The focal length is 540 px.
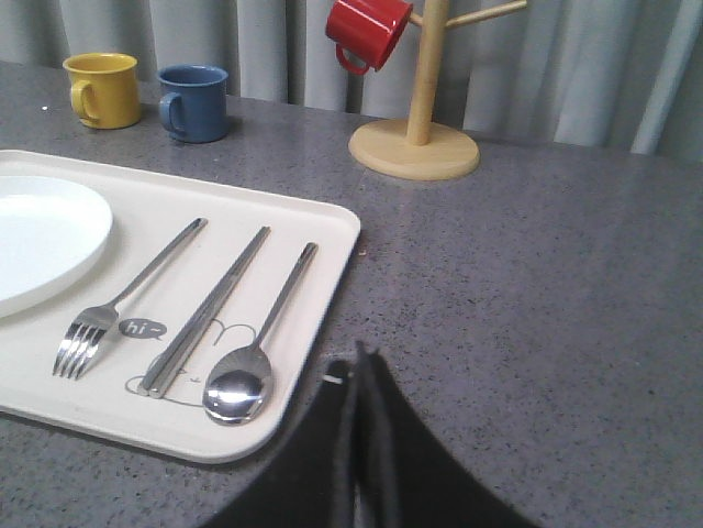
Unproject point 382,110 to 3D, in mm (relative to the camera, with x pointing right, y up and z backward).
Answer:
(45, 184, -711)

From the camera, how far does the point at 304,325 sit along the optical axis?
366 millimetres

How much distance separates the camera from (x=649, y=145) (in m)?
0.655

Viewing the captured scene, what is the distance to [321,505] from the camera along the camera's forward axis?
0.213 ft

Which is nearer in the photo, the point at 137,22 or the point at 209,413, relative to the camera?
the point at 209,413

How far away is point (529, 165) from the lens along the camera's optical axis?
24.05 inches

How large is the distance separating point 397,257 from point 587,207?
22.3 cm

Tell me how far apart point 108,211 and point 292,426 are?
0.243 m

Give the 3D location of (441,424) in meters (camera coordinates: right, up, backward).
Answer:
(0.052, -0.098, -0.307)

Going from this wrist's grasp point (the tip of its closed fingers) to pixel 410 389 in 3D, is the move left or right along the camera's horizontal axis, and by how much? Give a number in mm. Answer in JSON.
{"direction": "right", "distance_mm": 34}

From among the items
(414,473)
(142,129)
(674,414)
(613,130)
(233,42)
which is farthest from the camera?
(233,42)

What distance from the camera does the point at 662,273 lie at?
44.8cm

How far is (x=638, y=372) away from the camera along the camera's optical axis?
1.154 ft

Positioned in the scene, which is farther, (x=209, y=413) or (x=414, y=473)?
(x=209, y=413)

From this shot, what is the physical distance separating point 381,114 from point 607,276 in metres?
0.378

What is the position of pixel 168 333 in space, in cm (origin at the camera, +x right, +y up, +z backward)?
(-11.6, -5.3, -35.1)

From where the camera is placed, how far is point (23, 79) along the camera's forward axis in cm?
73.2

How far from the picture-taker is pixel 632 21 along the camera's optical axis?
1.945 feet

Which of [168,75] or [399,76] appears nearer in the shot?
[168,75]

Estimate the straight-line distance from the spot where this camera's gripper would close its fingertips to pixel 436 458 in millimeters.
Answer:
42

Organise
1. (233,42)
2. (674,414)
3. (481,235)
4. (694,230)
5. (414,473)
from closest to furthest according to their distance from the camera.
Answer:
(414,473) < (674,414) < (481,235) < (694,230) < (233,42)

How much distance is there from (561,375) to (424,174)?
0.898ft

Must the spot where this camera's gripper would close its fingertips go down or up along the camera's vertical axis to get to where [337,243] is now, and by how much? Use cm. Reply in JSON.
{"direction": "up", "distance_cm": 3.8}

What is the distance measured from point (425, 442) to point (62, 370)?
0.300m

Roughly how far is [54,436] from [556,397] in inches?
11.15

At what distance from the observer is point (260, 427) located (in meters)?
0.295

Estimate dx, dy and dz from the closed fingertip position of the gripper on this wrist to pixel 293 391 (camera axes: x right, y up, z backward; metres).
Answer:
(-0.035, -0.051, -0.204)
